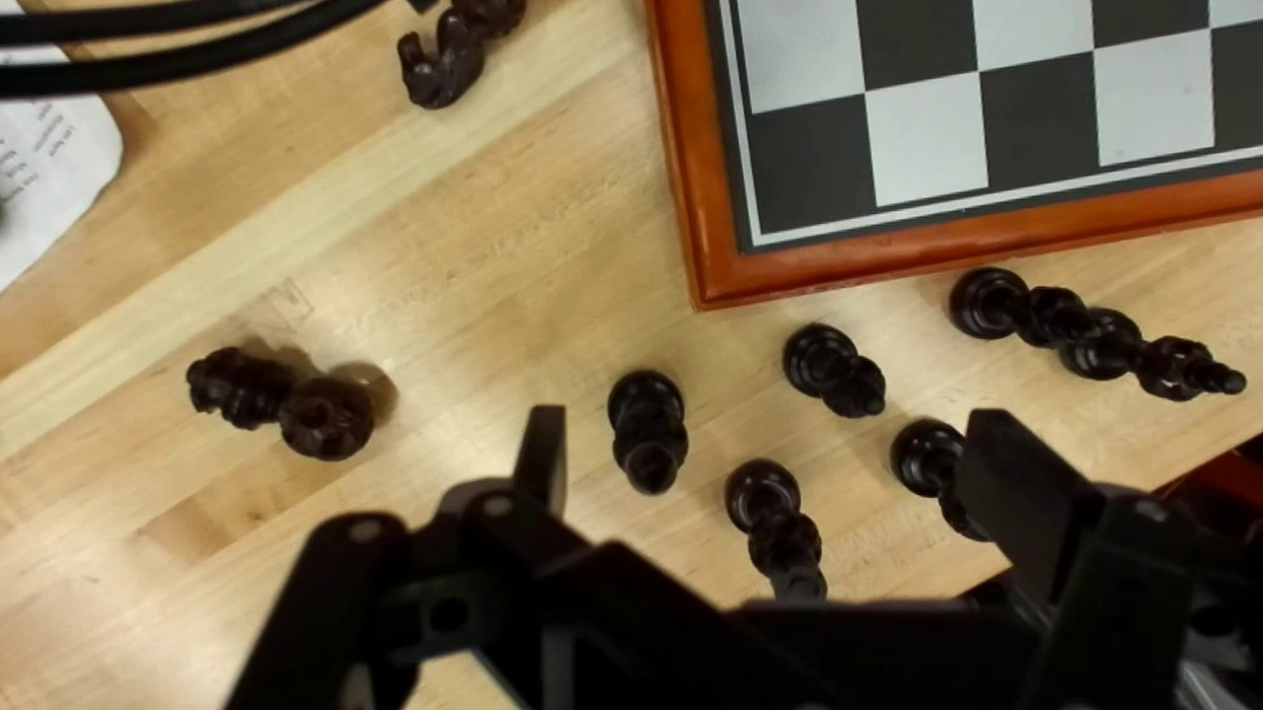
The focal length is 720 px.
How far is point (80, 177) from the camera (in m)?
0.275
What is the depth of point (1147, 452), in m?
0.295
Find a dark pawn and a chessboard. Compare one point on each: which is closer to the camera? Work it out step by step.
Dark pawn: pixel (761, 491), depth ≈ 28.7 cm
Chessboard: pixel (910, 136), depth ≈ 25.5 cm
Compare the depths: 25.5 < 28.7
Closer: chessboard
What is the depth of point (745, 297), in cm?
27.3
